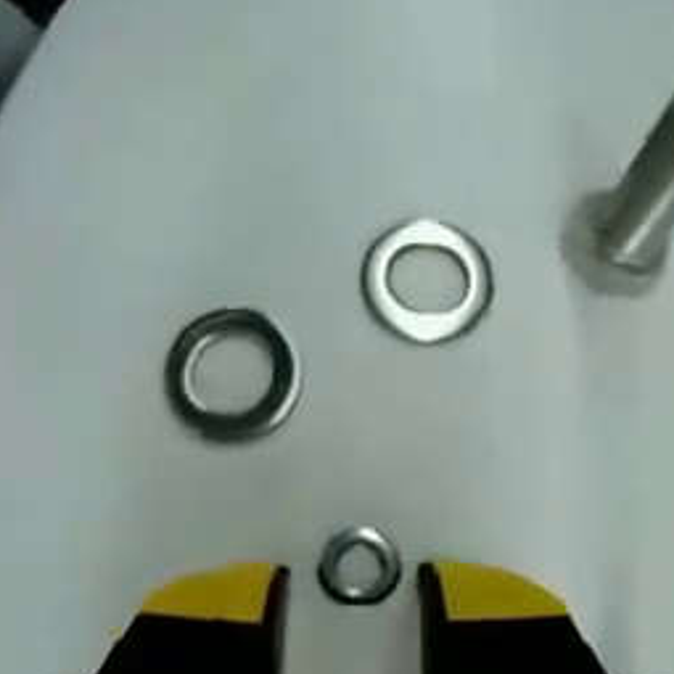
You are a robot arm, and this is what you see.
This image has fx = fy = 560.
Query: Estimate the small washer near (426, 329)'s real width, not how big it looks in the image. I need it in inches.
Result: 1.4 in
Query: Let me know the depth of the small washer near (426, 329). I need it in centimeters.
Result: 14.6 cm
